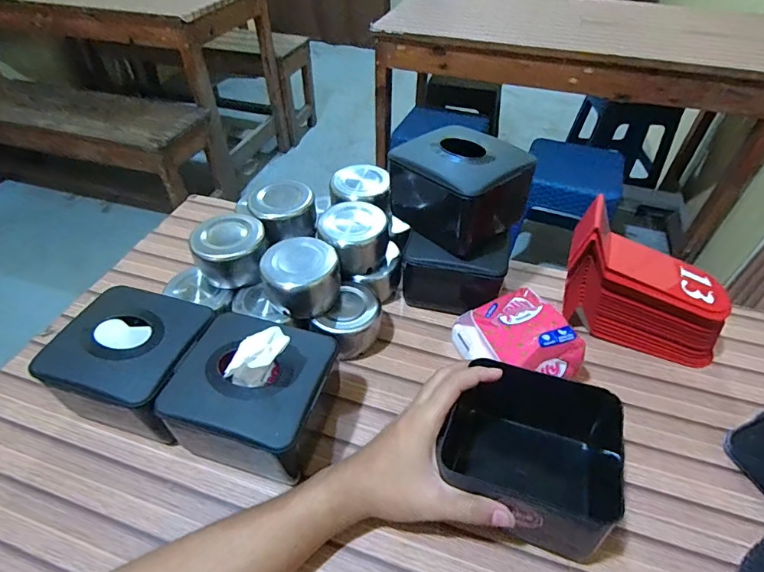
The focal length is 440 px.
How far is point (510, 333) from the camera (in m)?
0.424
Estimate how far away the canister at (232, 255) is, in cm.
49.6
